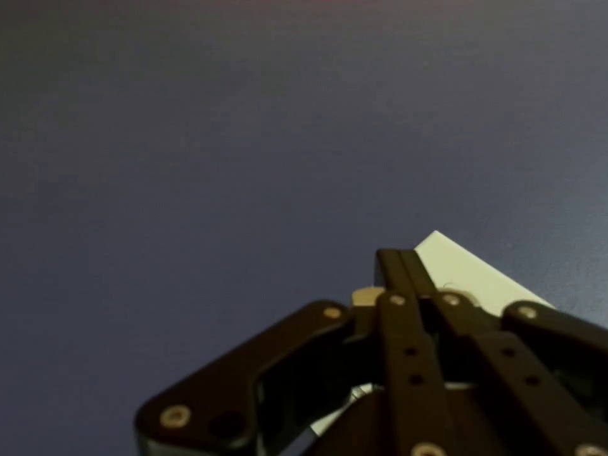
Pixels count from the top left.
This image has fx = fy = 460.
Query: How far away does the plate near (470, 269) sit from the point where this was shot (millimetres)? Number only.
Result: 248
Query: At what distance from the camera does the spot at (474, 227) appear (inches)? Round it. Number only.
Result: 11
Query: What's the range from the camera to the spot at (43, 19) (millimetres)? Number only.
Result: 655
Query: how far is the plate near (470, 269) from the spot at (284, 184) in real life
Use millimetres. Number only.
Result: 145
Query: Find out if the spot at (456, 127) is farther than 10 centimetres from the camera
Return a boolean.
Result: True
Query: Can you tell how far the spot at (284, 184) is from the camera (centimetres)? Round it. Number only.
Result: 33
